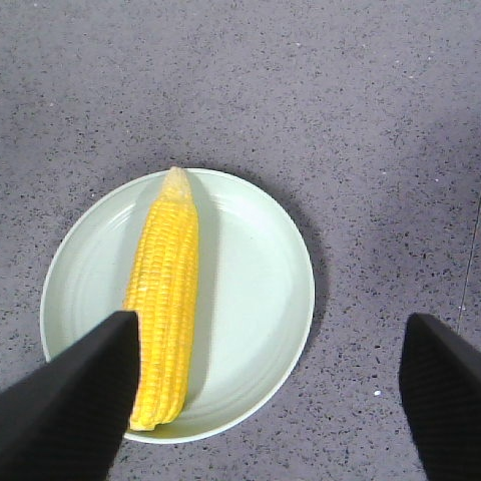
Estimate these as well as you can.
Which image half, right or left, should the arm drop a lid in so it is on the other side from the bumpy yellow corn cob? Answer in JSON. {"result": "right"}
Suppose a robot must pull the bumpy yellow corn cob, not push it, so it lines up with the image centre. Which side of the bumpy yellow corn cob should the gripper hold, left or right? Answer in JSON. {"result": "right"}
